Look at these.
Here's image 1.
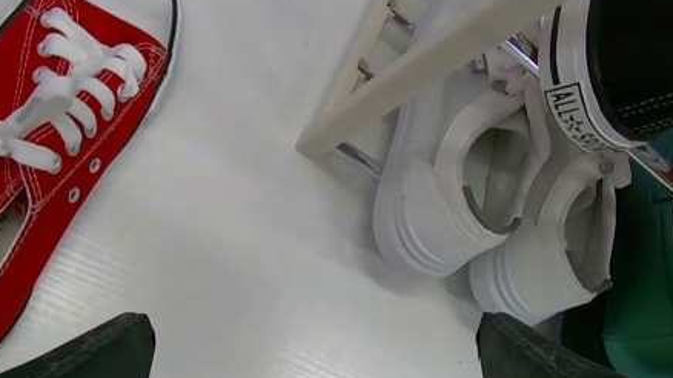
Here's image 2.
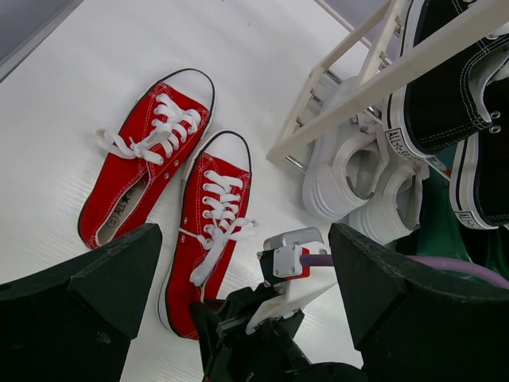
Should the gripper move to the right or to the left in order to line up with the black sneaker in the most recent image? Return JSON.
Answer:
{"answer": "right"}
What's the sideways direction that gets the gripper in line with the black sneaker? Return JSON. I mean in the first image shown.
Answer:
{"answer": "right"}
